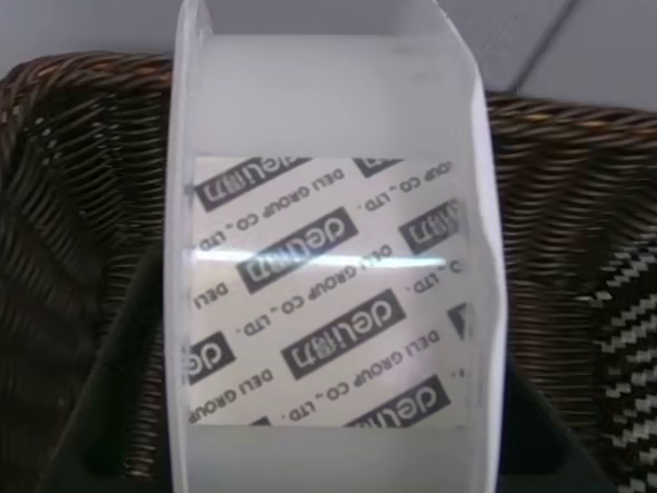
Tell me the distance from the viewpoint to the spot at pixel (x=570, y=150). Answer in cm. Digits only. 28.6
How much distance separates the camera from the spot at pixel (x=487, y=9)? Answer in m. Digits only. 0.245
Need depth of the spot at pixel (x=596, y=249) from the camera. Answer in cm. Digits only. 34.2
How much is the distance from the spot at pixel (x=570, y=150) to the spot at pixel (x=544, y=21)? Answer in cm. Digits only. 5.6
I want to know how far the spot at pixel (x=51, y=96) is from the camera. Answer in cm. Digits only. 25.2
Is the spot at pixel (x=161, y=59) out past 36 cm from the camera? nope
